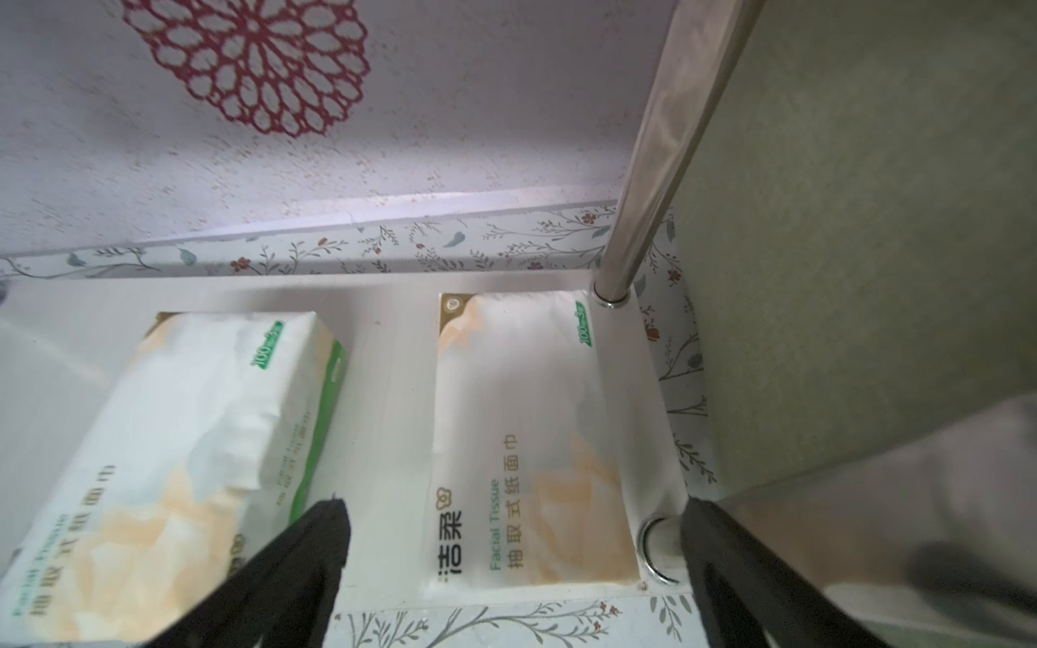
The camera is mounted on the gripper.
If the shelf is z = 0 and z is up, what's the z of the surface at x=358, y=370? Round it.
Its height is 0 centimeters.

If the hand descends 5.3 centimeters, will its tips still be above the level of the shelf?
Yes

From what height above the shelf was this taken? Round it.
The camera is at 22 centimeters.

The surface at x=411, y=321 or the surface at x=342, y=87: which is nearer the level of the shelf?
The surface at x=411, y=321 is lower.

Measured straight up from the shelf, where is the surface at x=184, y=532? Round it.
It's 6 centimeters up.

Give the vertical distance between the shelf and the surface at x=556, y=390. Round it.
Its height is 6 centimeters.

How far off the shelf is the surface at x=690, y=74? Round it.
It's 15 centimeters up.

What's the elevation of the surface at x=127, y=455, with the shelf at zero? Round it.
Its height is 6 centimeters.

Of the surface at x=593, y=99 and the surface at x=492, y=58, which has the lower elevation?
The surface at x=593, y=99 is lower.

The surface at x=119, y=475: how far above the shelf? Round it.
It's 6 centimeters up.

